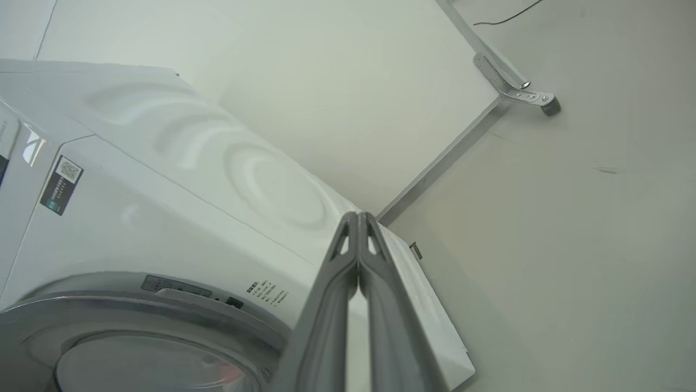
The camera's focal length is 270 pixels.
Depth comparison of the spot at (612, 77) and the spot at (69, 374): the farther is the spot at (612, 77).
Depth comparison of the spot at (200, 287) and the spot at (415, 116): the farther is the spot at (415, 116).
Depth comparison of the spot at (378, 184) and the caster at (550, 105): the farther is the spot at (378, 184).
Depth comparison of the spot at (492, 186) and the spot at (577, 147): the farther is the spot at (492, 186).
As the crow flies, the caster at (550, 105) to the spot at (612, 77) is 14 centimetres.
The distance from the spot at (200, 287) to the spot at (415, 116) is 73 centimetres.
